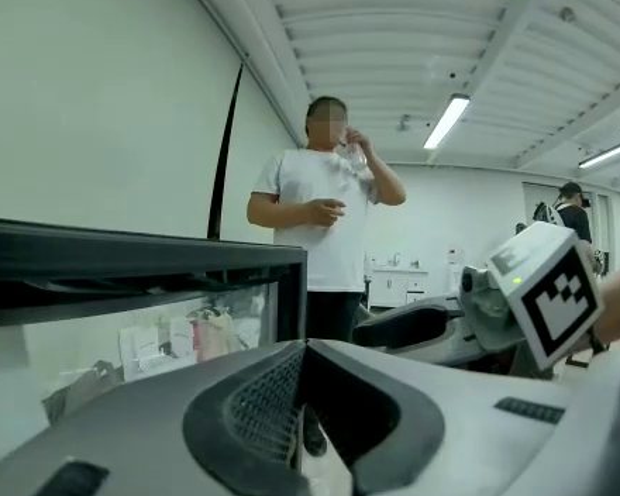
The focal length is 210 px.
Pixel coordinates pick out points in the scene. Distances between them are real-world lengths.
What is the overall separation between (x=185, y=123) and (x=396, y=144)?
3614 millimetres

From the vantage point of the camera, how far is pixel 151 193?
90.7cm

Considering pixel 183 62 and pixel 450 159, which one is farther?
pixel 450 159

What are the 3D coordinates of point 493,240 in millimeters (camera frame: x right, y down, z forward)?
(3561, -110, 3399)

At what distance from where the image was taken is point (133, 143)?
0.740m

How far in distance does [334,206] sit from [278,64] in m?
1.837

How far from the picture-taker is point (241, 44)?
1279mm

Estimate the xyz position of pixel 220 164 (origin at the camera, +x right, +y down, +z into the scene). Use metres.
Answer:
(-0.655, -0.611, 1.418)

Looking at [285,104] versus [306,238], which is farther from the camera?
[285,104]

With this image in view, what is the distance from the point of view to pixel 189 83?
0.977m

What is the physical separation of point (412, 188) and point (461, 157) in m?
1.228

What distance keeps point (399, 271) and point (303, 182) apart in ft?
10.274

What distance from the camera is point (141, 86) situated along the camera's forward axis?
688 mm

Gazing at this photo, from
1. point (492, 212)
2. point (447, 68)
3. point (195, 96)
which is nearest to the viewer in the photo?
point (195, 96)

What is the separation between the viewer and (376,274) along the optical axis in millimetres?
3564

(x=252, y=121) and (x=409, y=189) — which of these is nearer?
(x=252, y=121)

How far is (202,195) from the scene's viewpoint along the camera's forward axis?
129.4 cm

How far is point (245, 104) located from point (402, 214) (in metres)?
3.255

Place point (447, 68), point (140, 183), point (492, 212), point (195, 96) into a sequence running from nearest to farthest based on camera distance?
point (140, 183) < point (195, 96) < point (447, 68) < point (492, 212)

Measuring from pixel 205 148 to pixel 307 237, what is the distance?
100.0 cm

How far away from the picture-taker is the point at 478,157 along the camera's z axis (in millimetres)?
3401

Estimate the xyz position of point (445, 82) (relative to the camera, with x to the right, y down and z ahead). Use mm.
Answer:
(1612, -1921, 1846)

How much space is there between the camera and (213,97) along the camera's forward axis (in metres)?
1.215
